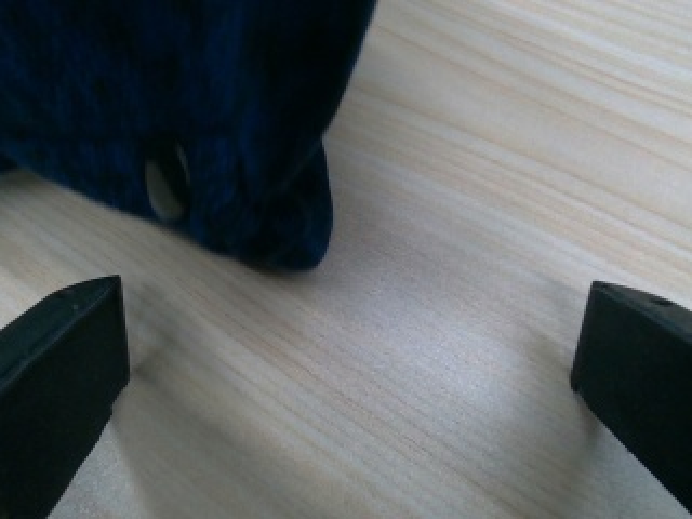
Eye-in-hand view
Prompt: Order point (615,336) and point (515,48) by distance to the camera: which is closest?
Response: point (615,336)

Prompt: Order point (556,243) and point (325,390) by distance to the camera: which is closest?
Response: point (325,390)

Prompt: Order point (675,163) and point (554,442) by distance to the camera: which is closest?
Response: point (554,442)

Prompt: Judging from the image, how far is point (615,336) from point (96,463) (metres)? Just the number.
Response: 0.097

